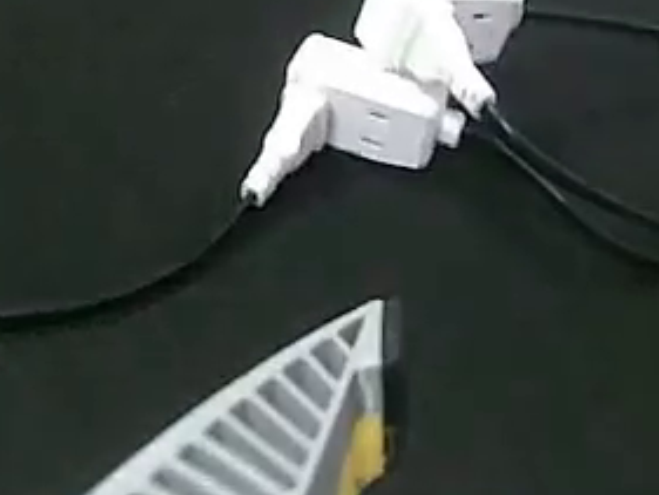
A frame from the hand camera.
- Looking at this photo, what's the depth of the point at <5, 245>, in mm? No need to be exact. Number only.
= 257
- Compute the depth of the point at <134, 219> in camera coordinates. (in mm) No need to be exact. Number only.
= 266
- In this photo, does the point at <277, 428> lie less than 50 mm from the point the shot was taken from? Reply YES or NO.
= NO
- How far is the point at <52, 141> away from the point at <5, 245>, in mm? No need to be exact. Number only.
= 34
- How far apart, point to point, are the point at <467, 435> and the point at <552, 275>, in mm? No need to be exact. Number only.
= 55
